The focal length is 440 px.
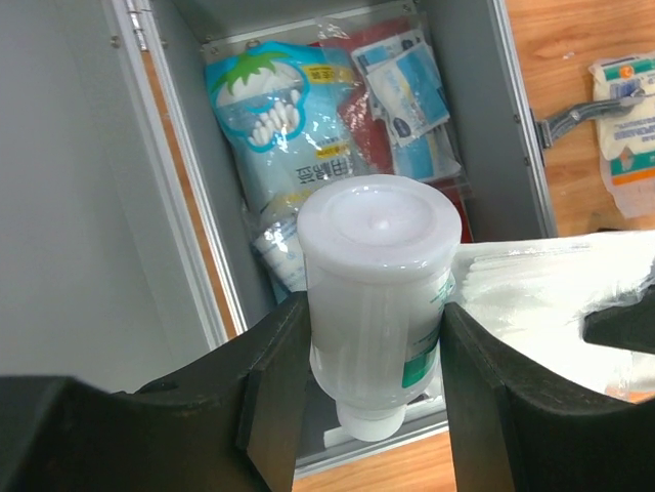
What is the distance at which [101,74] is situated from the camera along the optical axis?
0.660 ft

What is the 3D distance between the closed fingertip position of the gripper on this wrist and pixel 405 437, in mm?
95

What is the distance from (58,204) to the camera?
192 mm

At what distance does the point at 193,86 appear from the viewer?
24.5 centimetres

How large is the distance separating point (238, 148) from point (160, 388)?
225mm

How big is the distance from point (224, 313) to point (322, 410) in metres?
0.071

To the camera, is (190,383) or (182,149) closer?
(190,383)

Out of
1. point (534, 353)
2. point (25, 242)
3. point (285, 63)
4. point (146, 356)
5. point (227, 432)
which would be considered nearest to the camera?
point (227, 432)

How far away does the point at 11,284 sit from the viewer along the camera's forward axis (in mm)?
175

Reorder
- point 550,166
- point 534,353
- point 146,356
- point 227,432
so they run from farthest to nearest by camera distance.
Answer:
point 550,166 > point 146,356 > point 534,353 > point 227,432

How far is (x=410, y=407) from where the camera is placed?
0.703 feet

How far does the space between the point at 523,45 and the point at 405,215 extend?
269 millimetres

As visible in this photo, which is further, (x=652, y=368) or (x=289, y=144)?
(x=289, y=144)

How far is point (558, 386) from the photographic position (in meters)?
0.072

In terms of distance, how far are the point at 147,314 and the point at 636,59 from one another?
0.363m

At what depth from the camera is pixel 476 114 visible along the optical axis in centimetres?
25.1

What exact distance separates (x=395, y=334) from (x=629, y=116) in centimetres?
30.4

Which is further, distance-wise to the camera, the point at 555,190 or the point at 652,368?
the point at 555,190

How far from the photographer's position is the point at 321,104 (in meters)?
0.268

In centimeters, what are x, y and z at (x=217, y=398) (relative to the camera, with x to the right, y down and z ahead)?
(-1.6, 2.2, 6.7)

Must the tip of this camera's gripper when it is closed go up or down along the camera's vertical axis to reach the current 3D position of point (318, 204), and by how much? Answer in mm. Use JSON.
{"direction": "up", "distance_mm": 32}

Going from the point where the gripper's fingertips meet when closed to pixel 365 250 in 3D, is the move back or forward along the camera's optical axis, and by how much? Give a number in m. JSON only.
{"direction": "back", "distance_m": 0.038}

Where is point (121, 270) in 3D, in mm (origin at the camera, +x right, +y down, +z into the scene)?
(-91, 11, 207)

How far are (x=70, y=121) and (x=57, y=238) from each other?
52 mm

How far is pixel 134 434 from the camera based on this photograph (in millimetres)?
49

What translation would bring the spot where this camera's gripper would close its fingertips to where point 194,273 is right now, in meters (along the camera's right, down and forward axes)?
(-0.073, -0.008, 0.049)

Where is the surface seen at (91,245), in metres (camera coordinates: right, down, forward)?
(-0.100, 0.000, 0.200)
